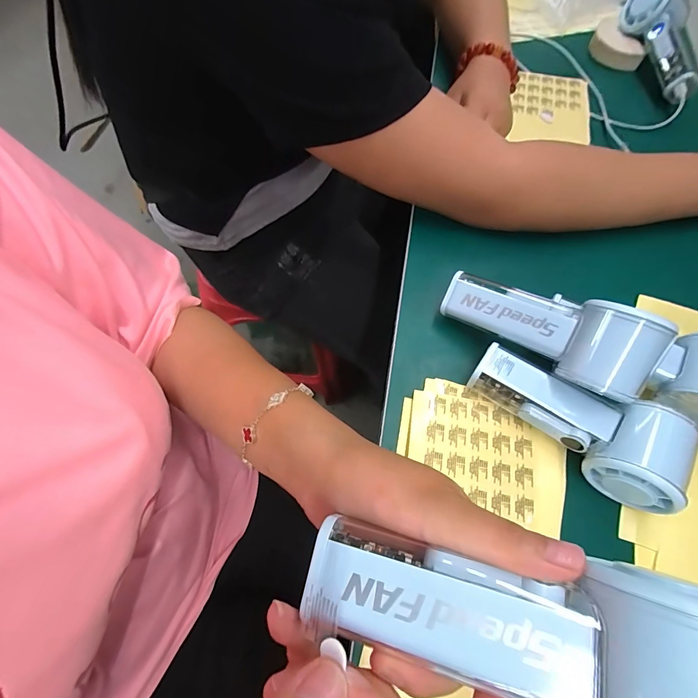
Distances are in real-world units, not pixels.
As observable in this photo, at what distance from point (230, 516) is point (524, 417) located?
30.3 centimetres

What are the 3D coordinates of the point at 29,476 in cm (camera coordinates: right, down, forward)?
(-14.8, 6.0, 17.3)

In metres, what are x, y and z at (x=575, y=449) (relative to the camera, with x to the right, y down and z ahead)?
(0.165, 0.074, 0.263)

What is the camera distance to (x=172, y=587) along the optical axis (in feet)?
1.01

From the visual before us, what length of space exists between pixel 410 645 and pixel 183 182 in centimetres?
50.3

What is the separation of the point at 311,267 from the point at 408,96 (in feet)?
0.92

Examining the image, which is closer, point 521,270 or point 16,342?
point 16,342

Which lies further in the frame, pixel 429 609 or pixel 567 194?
pixel 567 194

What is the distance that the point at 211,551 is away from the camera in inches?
14.02

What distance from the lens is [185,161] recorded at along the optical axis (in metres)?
0.44

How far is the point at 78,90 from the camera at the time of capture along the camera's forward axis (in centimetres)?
43.8

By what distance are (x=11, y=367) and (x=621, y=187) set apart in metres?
0.46

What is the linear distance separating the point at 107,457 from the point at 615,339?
0.32 meters

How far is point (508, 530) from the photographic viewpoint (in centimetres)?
13.7

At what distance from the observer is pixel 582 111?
44.4cm

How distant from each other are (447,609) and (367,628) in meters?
0.03

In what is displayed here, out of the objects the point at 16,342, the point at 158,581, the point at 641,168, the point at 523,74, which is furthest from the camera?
the point at 523,74

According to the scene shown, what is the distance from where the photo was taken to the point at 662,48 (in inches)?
17.86

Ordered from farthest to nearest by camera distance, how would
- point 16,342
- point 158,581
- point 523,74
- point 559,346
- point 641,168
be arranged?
1. point 523,74
2. point 641,168
3. point 158,581
4. point 559,346
5. point 16,342

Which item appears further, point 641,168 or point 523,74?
point 523,74

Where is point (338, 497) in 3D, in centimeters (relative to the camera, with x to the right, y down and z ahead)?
(-0.5, 6.7, 16.3)

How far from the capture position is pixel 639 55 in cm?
47.0

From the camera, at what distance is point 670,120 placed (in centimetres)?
42.8
